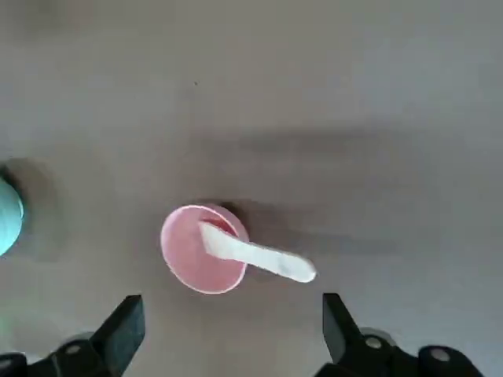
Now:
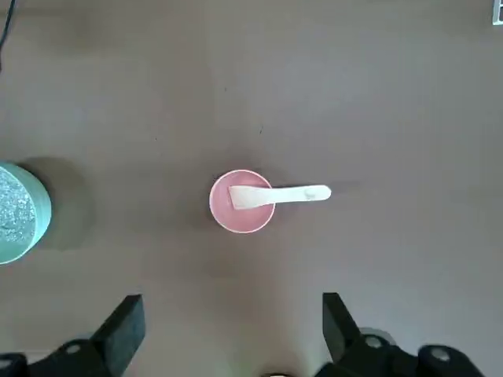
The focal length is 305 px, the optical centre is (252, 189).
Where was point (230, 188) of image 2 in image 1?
[200, 223]
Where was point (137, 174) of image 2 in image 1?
[100, 190]
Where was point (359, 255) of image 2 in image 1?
hidden
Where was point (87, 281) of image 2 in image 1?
[61, 299]
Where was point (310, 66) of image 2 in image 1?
[323, 45]
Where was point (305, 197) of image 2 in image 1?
[279, 269]
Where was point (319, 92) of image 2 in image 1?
[335, 89]
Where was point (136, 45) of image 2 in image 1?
[92, 23]
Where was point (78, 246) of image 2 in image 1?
[51, 260]
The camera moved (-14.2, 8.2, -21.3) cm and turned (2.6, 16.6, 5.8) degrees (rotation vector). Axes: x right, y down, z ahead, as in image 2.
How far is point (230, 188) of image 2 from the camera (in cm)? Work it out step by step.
Same point in image 1: (200, 223)
Lens distortion: small
With the camera's turn undone = (200, 223) rotated by (-2.6, -16.6, -5.8) degrees = (106, 252)
Parallax in x = 106 − 230 = -124 px
Pixels from centre = 106 − 252 = -146 px
Depth = (focal length × move right − pixels from centre × move ahead) ÷ parallax = (305 × (-14.2) − (-146) × (-21.3)) ÷ (-124) = (-4331 − 3109.8) ÷ (-124) = -7440.8 ÷ (-124) = 60.0 cm
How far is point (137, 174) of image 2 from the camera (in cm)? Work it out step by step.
Same point in image 1: (100, 190)
Lens distortion: small
With the camera's turn undone = (100, 190) rotated by (-2.6, -16.6, -5.8) degrees = (-32, 230)
Parallax in x = -32 − 137 = -169 px
Pixels from centre = -32 − 252 = -284 px
Depth = (focal length × move right − pixels from centre × move ahead) ÷ parallax = (305 × (-14.2) − (-284) × (-21.3)) ÷ (-169) = (-4331 − 6049.2) ÷ (-169) = -10380.2 ÷ (-169) = 61.4 cm
